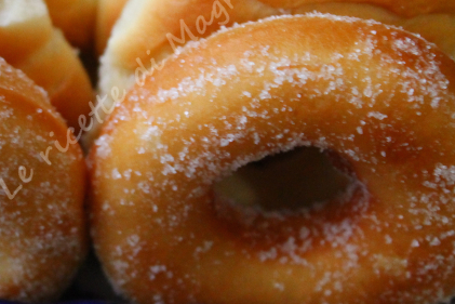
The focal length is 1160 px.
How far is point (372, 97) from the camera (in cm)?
22.9
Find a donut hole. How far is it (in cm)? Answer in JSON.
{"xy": [288, 182], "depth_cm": 27.1}
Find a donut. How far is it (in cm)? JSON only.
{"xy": [275, 113], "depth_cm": 23.2}
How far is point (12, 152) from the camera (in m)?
0.237
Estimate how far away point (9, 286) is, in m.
0.255
